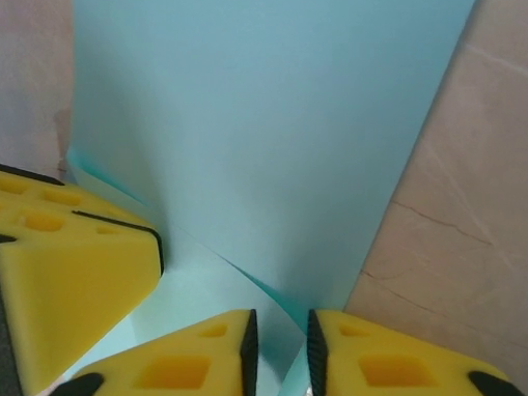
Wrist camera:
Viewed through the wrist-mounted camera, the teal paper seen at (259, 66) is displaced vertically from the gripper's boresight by 2 inches up.
